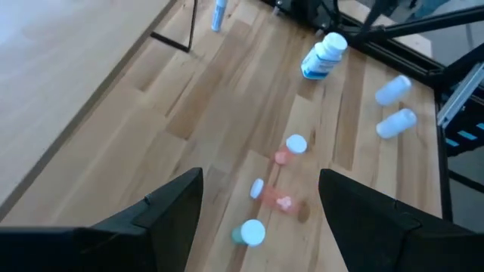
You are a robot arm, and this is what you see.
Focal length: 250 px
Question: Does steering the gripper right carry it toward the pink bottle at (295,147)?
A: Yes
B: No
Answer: A

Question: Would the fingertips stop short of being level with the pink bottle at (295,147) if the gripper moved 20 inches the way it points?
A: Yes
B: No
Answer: B

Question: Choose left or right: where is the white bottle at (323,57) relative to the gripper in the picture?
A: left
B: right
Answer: B

